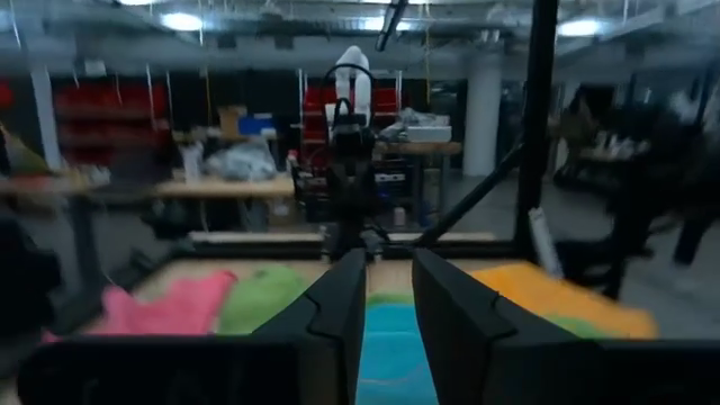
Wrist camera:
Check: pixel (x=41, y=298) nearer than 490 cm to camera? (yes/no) yes
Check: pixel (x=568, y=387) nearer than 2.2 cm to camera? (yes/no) no
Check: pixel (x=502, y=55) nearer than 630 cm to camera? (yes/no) yes
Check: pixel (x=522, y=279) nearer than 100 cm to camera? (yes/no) yes
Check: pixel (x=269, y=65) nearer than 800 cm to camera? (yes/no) yes
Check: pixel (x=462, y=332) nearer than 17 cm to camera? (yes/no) yes
